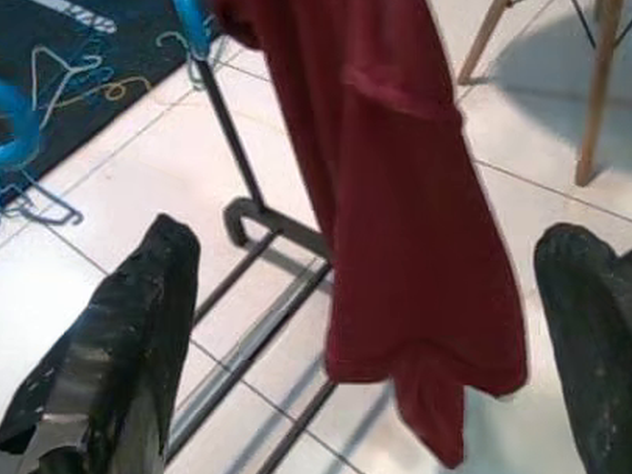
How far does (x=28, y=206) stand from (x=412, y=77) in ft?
3.531

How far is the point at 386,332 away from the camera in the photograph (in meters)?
0.446

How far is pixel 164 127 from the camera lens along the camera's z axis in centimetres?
126.6

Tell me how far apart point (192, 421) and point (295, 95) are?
54.3cm

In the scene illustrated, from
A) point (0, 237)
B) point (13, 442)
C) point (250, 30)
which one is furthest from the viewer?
point (0, 237)

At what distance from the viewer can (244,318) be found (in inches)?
38.13

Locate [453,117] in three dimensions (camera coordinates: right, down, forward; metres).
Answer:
(0.065, -0.057, 0.298)

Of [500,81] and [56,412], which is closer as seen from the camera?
[56,412]

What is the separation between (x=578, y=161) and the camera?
40.60 inches

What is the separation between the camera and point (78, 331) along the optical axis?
0.074 meters

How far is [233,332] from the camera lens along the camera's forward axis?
3.140ft

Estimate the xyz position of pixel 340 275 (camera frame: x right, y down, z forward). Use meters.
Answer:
(0.016, 0.024, 0.412)

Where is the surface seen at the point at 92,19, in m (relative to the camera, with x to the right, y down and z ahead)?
(-0.565, -0.551, 1.540)

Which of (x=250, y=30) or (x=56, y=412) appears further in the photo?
(x=250, y=30)

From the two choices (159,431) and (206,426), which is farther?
(206,426)

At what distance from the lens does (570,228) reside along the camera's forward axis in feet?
0.329

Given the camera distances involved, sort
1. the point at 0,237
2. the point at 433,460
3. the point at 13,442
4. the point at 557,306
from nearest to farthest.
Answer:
the point at 13,442 < the point at 557,306 < the point at 433,460 < the point at 0,237

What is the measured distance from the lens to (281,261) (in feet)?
3.346

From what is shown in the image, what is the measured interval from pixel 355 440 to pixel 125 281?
805 mm

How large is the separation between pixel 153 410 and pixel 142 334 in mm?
13

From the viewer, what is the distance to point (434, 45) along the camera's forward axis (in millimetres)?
285

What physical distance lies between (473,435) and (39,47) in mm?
1317

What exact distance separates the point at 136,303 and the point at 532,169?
3.470 ft
